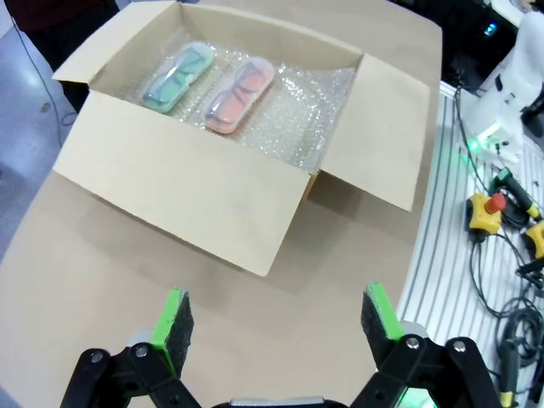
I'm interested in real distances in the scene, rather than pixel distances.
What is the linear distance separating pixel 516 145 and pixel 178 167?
2.832ft

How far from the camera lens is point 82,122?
14.45 inches

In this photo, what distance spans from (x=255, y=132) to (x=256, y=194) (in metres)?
0.165

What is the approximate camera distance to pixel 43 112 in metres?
1.488

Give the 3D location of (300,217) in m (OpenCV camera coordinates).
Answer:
(0.041, 0.012, 0.439)

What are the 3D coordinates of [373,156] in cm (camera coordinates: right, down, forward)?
(12.5, -6.4, 36.1)

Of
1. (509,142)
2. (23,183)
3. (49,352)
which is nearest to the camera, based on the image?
(49,352)

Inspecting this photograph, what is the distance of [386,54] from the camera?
59.5cm

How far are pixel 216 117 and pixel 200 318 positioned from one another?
301 millimetres

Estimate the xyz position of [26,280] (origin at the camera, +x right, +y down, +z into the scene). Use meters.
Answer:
(-0.378, 0.110, 0.359)

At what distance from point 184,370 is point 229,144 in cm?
29.2

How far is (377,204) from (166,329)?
0.411 meters

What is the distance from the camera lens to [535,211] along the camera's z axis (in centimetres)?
60.9

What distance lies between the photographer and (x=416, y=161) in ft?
1.204

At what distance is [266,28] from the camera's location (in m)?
0.468

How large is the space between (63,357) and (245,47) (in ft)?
1.959

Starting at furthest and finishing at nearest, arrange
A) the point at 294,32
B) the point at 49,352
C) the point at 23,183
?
the point at 23,183 > the point at 294,32 > the point at 49,352

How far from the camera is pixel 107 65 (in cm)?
40.3

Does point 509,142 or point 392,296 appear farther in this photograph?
point 509,142

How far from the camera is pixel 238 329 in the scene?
0.375 meters

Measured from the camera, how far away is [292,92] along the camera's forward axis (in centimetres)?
50.9

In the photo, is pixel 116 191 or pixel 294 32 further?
pixel 294 32

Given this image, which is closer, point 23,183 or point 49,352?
point 49,352
